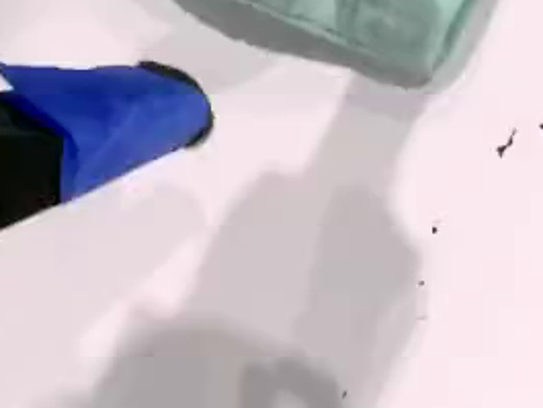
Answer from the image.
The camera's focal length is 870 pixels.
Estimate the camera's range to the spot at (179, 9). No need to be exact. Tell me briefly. I'd estimate 18cm.
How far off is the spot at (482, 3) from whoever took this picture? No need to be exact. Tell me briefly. I'd estimate 15cm.
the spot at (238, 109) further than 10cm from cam Yes
